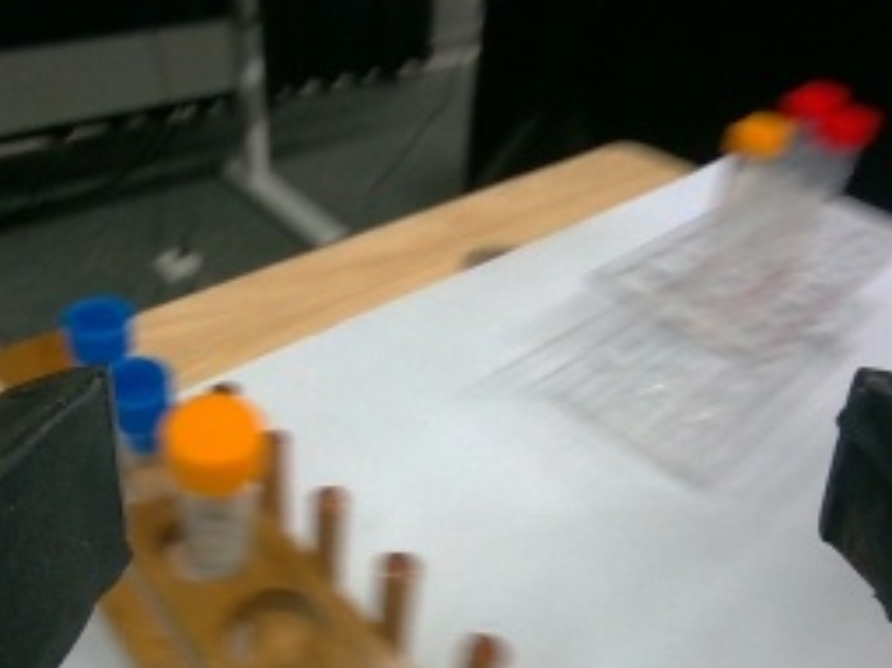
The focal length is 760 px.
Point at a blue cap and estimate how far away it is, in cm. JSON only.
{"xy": [96, 320], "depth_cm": 19.3}
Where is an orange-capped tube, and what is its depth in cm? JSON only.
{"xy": [215, 442], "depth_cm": 15.6}
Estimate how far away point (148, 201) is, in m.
1.81
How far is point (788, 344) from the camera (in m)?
0.29
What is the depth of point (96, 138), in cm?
207.0
